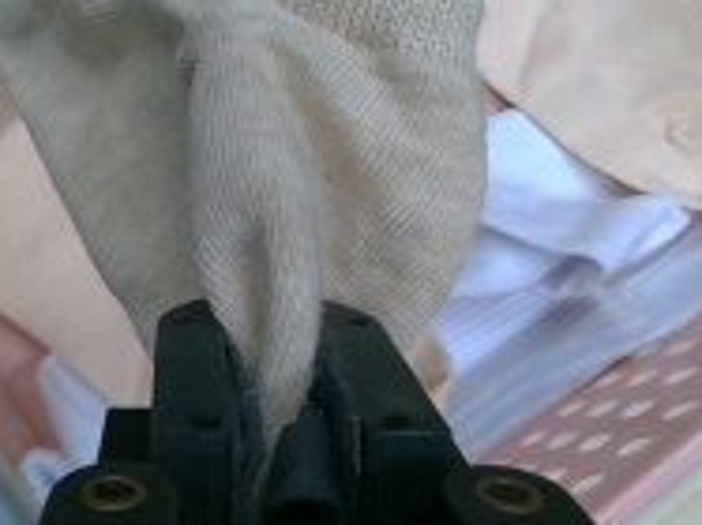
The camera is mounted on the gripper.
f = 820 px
Query: Find a white sock. Give the pixel, then the depth in cm.
Result: (557, 253), 25.6 centimeters
Query: Please tell me the depth of the spot at (651, 388) as seen from the camera. (in cm)
Result: Depth: 23.6 centimeters.
Query: Give the pixel coordinates of a beige sock.
Result: (242, 103)
